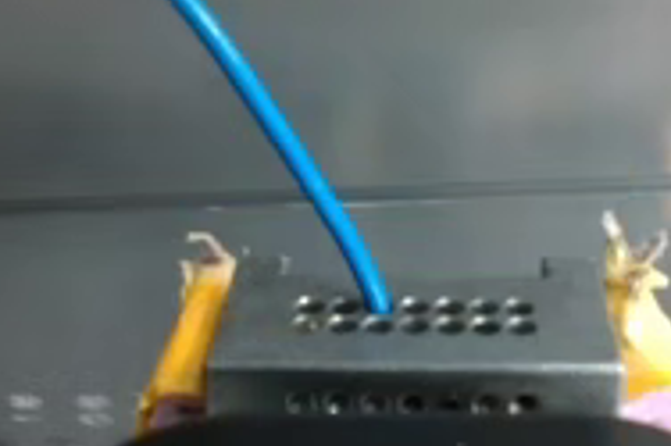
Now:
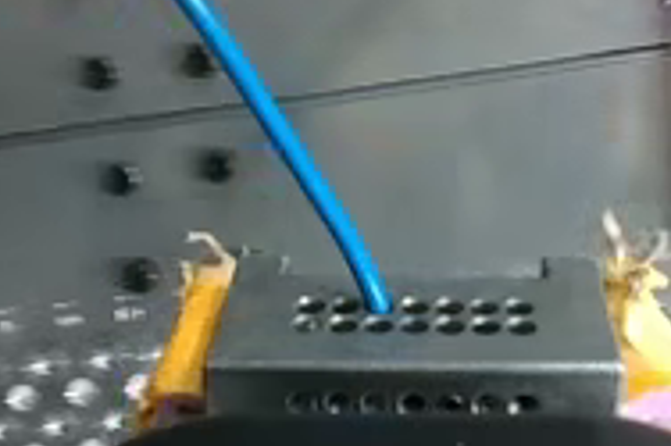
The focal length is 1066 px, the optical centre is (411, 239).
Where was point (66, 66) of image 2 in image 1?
out of view
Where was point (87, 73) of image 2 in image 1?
out of view
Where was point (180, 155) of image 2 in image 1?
out of view
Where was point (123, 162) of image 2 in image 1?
out of view
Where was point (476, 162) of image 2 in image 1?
out of view
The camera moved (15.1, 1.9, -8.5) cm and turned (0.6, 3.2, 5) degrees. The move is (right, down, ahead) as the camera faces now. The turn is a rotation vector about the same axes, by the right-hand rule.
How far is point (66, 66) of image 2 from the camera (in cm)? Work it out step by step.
In image 1: out of view, so can't triangulate
Depth ≈ 31.8 cm
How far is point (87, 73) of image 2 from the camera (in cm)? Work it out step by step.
In image 1: out of view, so can't triangulate
Depth ≈ 31.7 cm
